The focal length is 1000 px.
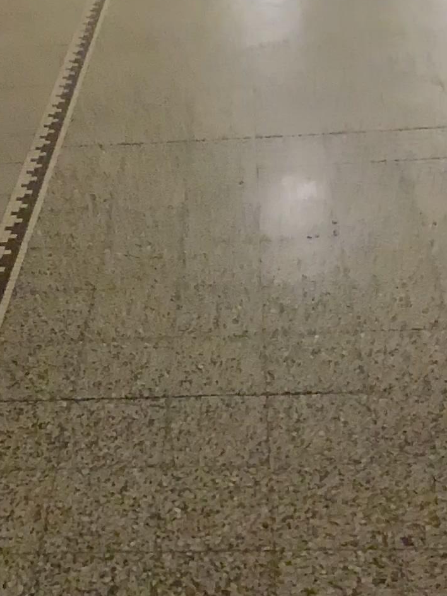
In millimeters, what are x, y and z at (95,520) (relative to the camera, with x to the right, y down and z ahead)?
(-224, 389, 1757)

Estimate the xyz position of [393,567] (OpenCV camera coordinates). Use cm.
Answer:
(27, 43, 164)

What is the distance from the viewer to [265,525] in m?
1.73

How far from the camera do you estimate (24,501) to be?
1.80 m

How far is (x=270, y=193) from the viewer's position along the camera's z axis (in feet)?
8.82

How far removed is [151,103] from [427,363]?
5.01ft

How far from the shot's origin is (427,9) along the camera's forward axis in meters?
3.77

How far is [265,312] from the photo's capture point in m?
2.24

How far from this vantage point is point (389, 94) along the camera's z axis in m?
3.16

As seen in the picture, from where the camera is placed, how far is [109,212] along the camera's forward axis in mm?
2654

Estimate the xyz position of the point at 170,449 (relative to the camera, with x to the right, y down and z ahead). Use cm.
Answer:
(-10, 29, 190)

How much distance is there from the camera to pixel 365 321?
2.18 metres

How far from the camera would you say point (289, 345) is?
213 cm
